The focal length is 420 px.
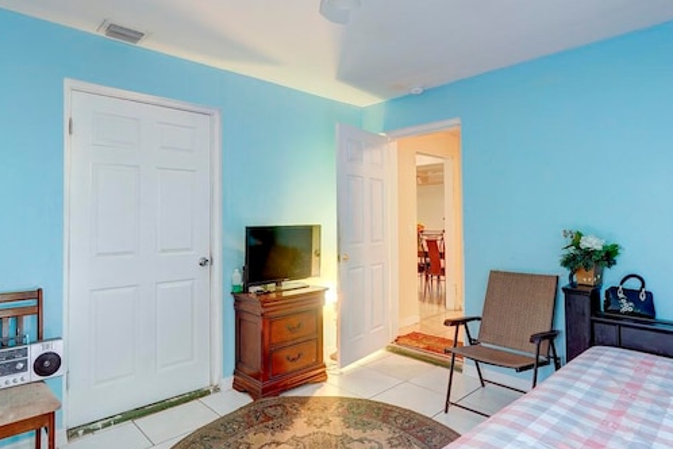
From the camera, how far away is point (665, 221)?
252cm

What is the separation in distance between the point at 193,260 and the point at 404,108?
228 cm

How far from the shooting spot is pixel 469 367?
3.45 meters

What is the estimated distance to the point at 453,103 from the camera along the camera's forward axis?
3.48 meters

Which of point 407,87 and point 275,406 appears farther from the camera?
point 407,87

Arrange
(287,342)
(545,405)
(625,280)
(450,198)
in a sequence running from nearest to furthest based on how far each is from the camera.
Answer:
(545,405), (625,280), (287,342), (450,198)

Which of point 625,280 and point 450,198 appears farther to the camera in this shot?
point 450,198

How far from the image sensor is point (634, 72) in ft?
8.51

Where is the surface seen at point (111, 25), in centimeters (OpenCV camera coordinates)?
(-131, -116, 236)

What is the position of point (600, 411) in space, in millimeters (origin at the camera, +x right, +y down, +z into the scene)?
(917, 647, 1509)

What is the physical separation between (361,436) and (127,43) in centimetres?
282

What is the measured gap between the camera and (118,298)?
8.96 feet

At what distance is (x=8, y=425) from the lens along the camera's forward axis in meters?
1.91

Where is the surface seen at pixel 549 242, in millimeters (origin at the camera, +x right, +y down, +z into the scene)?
(1507, 124, 3011)

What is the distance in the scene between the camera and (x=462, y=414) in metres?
2.80

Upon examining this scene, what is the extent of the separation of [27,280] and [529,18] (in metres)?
3.19

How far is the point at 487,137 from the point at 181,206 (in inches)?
93.9

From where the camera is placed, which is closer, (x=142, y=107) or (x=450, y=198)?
(x=142, y=107)

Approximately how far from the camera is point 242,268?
3242 millimetres

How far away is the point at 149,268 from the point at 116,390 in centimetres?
79

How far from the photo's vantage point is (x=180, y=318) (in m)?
3.02

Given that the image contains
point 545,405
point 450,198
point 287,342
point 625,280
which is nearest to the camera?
point 545,405

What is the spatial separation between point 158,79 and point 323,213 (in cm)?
176
